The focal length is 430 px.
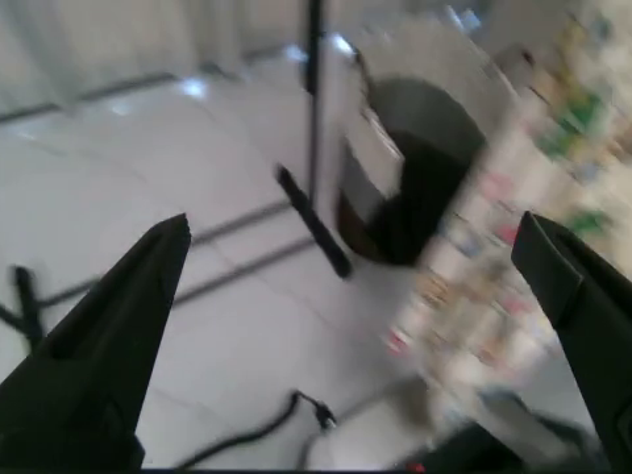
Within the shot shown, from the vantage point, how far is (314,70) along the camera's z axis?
2.588 feet

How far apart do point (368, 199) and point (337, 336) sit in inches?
13.79

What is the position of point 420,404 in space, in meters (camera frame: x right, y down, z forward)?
(0.169, 0.271, 0.683)

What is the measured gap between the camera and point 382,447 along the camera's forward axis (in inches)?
25.20

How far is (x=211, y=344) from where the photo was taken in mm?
982

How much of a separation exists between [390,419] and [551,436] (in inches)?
10.54

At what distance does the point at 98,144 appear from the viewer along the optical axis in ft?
4.369

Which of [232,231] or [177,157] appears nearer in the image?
[232,231]

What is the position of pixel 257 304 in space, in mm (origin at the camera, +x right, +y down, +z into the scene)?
(-142, 167, 1045)

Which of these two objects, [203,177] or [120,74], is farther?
[120,74]

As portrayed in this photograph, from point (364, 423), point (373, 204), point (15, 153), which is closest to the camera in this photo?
point (364, 423)

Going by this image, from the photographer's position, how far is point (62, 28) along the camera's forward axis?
1.262 metres

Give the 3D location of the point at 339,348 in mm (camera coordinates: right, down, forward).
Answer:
(54, 259, 989)

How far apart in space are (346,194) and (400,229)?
24.5 cm

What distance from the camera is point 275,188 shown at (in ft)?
4.136

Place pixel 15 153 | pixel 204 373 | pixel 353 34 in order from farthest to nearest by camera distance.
1. pixel 353 34
2. pixel 15 153
3. pixel 204 373

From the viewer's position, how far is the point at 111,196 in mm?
1218

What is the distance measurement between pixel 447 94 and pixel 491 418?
0.747m

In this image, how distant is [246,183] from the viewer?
1270 millimetres

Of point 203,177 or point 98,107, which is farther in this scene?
point 98,107

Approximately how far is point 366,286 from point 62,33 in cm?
116.6

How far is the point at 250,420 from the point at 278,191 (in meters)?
0.634

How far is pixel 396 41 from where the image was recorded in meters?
1.019
